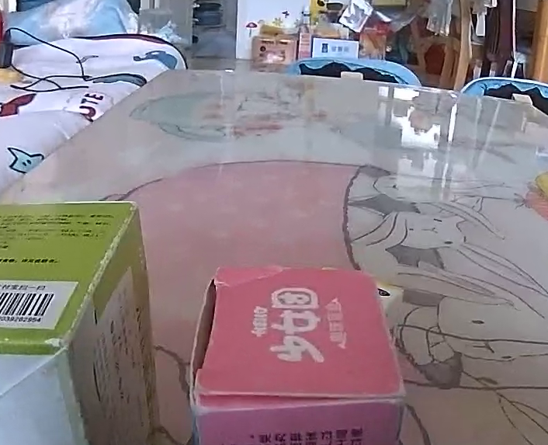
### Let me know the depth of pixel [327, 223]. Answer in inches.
14.3

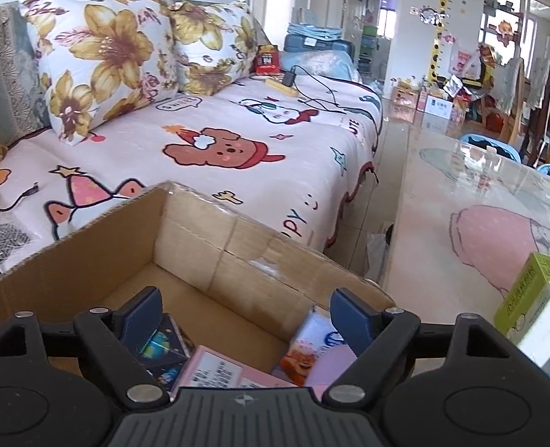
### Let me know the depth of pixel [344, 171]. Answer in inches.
32.1

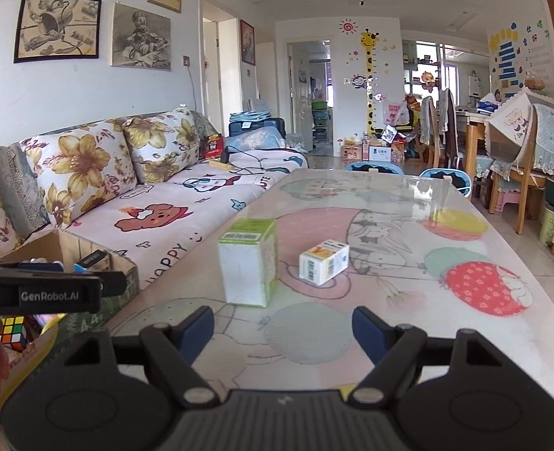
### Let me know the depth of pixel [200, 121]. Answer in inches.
66.1

